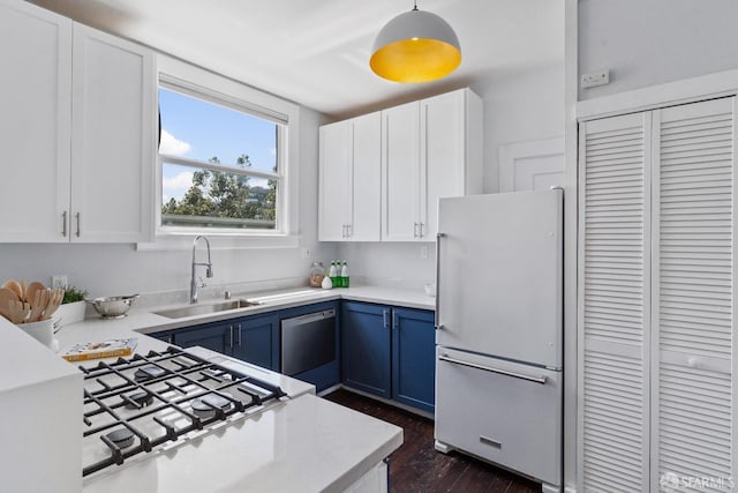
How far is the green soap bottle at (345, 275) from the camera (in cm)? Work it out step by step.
Edges: (345, 260), (345, 287)
Physical size: about 26.6 cm
Apparent size = 287 - 260 = 27 px
Focal length: about 370 px
Distance from the camera = focal length * physical size / apparent size = 370 * 26.6 / 27 = 364.5 cm
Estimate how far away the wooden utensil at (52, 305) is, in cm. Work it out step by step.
Edges: (58, 288), (48, 318)
Physical size: about 10.9 cm
Apparent size = sqrt((58 - 48)^2 + (318 - 288)^2) = 32 px
Distance from the camera = focal length * physical size / apparent size = 370 * 10.9 / 32 = 126.0 cm
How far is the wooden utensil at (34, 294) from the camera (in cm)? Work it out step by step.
Edges: (39, 281), (29, 303)
Physical size: about 8.3 cm
Apparent size = sqrt((39 - 29)^2 + (303 - 281)^2) = 24 px
Distance from the camera = focal length * physical size / apparent size = 370 * 8.3 / 24 = 128.0 cm
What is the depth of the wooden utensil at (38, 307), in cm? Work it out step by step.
Edges: (41, 289), (38, 321)
Physical size: about 10.6 cm
Apparent size = sqrt((41 - 38)^2 + (321 - 289)^2) = 32 px
Distance from the camera = focal length * physical size / apparent size = 370 * 10.6 / 32 = 122.6 cm
